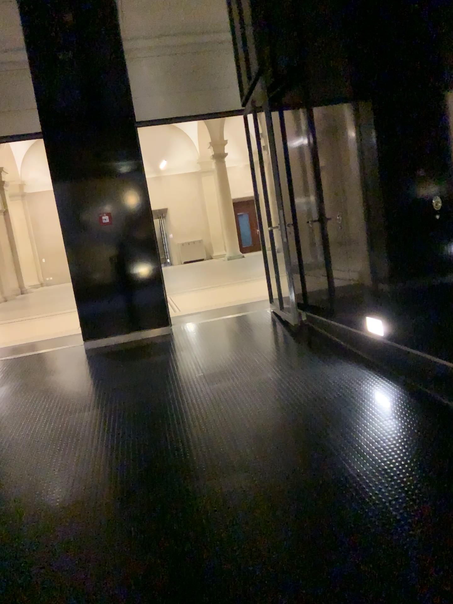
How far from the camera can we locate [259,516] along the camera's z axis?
2.30 meters

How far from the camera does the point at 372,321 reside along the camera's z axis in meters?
3.97

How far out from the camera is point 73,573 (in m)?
2.11

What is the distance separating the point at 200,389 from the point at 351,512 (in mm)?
1849

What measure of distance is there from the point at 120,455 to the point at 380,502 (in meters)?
1.59

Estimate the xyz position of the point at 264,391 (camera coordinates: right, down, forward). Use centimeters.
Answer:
(29, 71, 369)

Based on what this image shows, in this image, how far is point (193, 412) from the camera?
11.6ft

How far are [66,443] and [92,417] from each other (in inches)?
15.0

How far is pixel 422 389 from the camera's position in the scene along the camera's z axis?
3.48 metres

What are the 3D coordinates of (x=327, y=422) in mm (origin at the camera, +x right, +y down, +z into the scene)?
(636, 788, 3115)

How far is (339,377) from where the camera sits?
379 centimetres

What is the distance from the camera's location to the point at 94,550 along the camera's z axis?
2250 mm

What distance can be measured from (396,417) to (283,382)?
36.7 inches

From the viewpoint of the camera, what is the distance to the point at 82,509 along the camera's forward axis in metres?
2.59

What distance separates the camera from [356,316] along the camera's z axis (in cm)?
407

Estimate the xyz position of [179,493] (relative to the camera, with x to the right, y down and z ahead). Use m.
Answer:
(-0.24, 1.02, 2.59)
